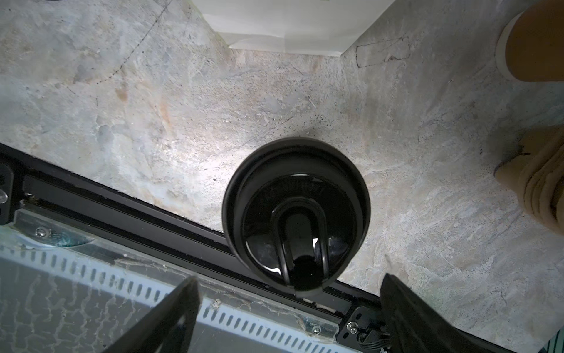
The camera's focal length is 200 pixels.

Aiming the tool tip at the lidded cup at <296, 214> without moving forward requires 0.5 cm right and 2.4 cm up.
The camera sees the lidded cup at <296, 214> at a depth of 10.3 cm.
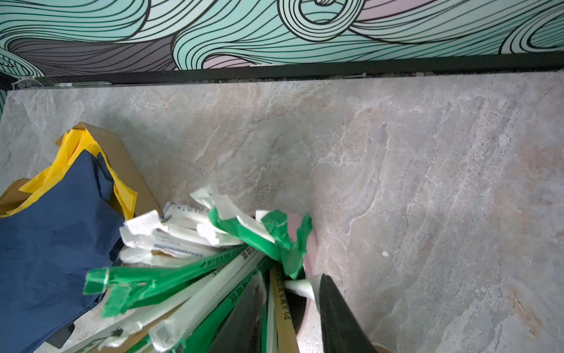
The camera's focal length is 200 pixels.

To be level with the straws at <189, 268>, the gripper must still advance 2.9 cm.
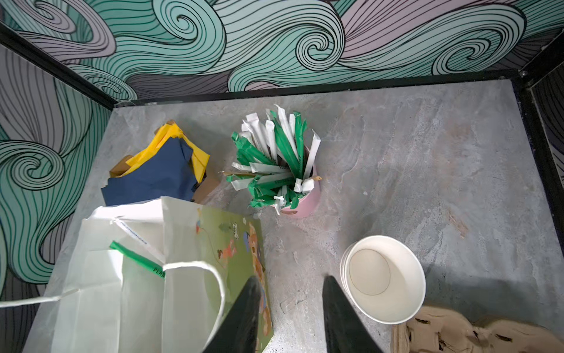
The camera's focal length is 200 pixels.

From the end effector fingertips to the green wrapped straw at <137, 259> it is 26.2 cm.
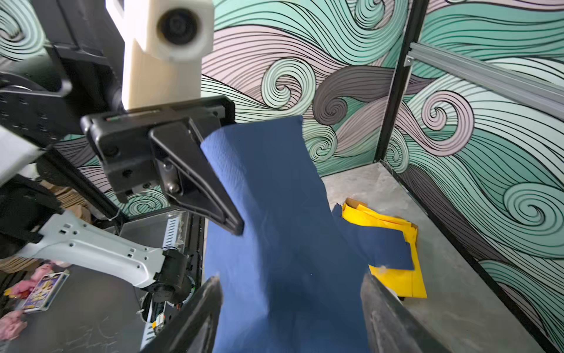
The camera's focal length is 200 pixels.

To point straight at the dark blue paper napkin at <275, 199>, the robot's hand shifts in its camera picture up.
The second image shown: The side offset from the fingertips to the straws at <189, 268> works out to 6.5 cm left.
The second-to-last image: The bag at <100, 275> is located 26.8 cm from the end effector's fingertips.
